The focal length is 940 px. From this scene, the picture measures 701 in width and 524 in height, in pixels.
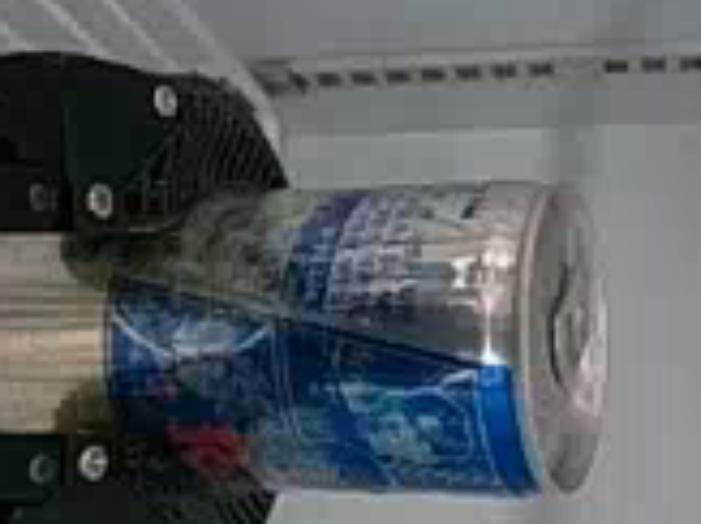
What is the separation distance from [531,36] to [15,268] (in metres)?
0.22

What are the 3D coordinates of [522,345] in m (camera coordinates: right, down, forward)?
(0.025, 0.012, 0.134)

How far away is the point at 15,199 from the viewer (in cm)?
13.8

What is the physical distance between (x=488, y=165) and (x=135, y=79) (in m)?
0.24

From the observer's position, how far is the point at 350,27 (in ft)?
1.16

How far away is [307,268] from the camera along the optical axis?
5.98 inches

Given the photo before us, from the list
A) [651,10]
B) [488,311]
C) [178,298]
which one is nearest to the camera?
[488,311]

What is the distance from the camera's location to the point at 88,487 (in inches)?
5.60

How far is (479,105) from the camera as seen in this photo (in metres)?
0.38

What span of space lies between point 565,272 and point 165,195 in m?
0.07

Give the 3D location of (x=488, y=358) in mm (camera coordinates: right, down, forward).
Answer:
(20, 14, 133)

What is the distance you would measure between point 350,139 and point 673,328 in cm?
15.8

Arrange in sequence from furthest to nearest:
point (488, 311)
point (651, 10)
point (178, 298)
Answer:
point (651, 10) → point (178, 298) → point (488, 311)

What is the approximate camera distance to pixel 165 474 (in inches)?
6.21

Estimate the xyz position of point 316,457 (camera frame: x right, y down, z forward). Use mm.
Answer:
(-5, 31, 150)

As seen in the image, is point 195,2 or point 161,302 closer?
point 161,302

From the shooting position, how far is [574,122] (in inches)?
14.62

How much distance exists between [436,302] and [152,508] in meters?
0.06

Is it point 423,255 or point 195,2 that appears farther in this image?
point 195,2

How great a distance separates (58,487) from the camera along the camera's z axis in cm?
13.7

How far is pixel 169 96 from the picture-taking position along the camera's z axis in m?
0.16

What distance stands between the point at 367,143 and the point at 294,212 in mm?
246
